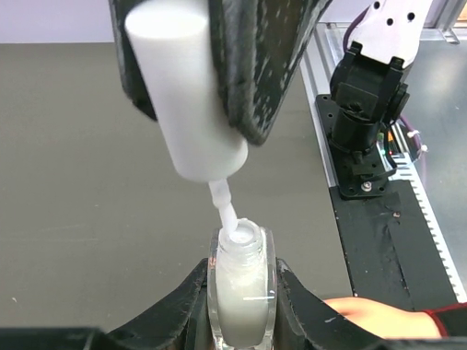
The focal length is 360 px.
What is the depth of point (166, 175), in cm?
48.5
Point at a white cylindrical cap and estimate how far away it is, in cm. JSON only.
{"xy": [168, 31], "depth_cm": 5.1}
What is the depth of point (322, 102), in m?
0.558
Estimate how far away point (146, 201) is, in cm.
46.1
